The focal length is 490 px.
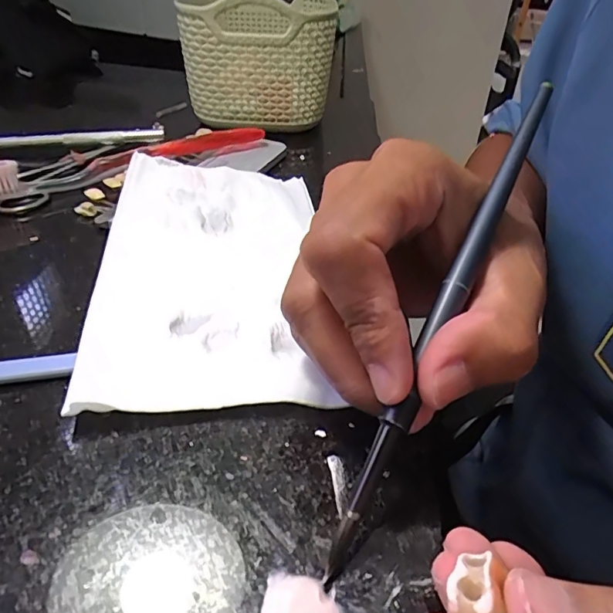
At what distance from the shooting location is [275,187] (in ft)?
0.990

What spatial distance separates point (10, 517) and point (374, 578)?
9.8cm

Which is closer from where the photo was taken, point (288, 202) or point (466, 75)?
point (288, 202)

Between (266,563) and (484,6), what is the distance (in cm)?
122.0

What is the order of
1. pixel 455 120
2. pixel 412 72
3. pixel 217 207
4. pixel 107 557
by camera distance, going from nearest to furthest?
pixel 107 557, pixel 217 207, pixel 412 72, pixel 455 120

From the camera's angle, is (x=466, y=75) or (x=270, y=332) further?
(x=466, y=75)

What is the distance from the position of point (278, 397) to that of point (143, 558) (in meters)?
0.059

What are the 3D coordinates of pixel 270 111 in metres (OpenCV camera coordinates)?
(-0.027, -0.146, 0.369)

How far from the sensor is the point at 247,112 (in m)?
0.368

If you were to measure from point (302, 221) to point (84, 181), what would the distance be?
131 millimetres

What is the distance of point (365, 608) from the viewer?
0.119 m

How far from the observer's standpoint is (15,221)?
0.889 ft

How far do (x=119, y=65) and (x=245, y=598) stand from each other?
0.640m

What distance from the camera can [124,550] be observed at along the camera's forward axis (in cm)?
12.7

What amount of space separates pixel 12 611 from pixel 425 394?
112mm

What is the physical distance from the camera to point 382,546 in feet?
0.431

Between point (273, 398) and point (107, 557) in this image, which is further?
point (273, 398)

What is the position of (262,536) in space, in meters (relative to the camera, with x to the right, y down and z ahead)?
(-0.012, 0.062, 0.132)

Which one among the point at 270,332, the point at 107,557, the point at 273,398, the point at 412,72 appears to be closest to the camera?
the point at 107,557

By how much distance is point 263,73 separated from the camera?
35.4 cm

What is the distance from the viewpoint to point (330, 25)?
1.133 ft

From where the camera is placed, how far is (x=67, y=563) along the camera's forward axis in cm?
12.4

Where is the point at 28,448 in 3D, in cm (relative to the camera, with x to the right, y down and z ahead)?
(-8.5, 4.3, 15.0)
